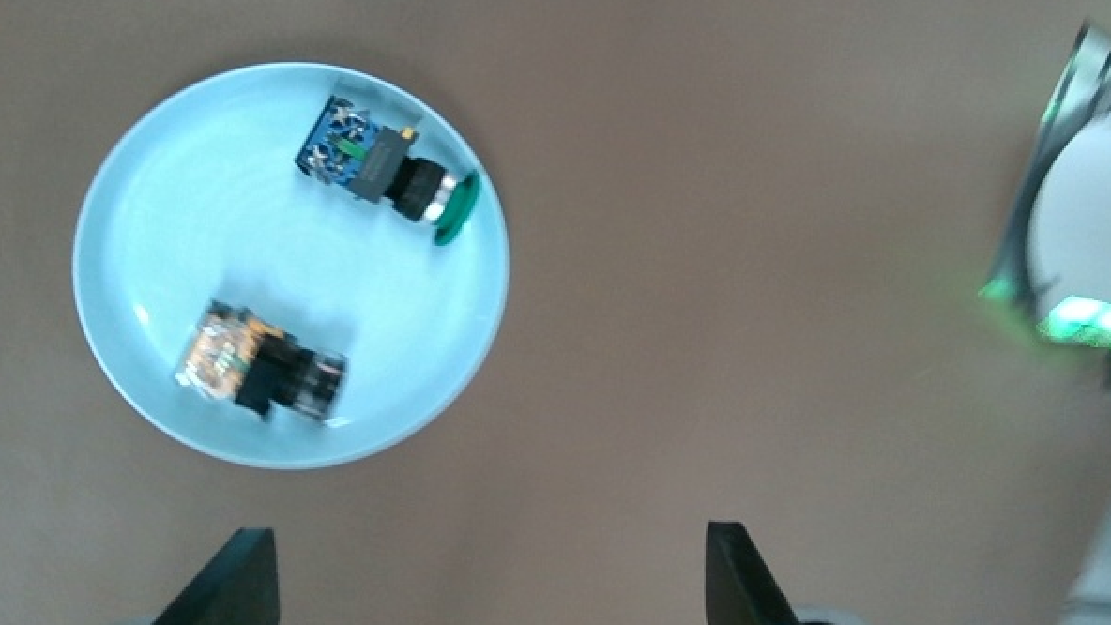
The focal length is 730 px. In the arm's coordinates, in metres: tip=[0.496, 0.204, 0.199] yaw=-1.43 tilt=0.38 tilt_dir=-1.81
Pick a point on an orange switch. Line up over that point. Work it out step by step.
Orange switch: pixel (256, 361)
Going straight down, the gripper lands at: (372, 306)
Offset right in the picture: about -0.054 m
Offset up in the picture: about -0.011 m
Picture right, in the arm's axes = (cos(yaw), sin(yaw)) = (cos(-1.43), sin(-1.43)) = (0.140, -0.990)
Picture up, in the arm's axes = (-sin(yaw), cos(yaw)) = (0.990, 0.140)
Move = offset right * picture right + offset up * picture up = -0.054 * (0.140, -0.990) + (-0.011) * (0.990, 0.140) = (-0.018, 0.052) m
Goal = tip + move = (0.496, 0.204) + (-0.018, 0.052) = (0.478, 0.256) m
Length of the move = sqrt((-0.018)^2 + 0.052^2) = 0.055 m
Lined up before the move (within 0.02 m)? 0.055 >= 0.02, so no
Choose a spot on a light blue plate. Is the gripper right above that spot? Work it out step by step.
Light blue plate: pixel (167, 194)
Going straight down, the gripper lands at: (372, 306)
Offset right in the picture: about -0.083 m
Offset up in the picture: about 0.061 m
Picture right, in the arm's axes = (cos(yaw), sin(yaw)) = (cos(-1.43), sin(-1.43)) = (0.140, -0.990)
Picture up, in the arm's axes = (-sin(yaw), cos(yaw)) = (0.990, 0.140)
Move = offset right * picture right + offset up * picture up = -0.083 * (0.140, -0.990) + 0.061 * (0.990, 0.140) = (0.049, 0.091) m
Goal = tip + move = (0.496, 0.204) + (0.049, 0.091) = (0.545, 0.295) m
Length of the move = sqrt(0.049^2 + 0.091^2) = 0.103 m
Lined up (within 0.02 m)? 0.103 >= 0.02, so no
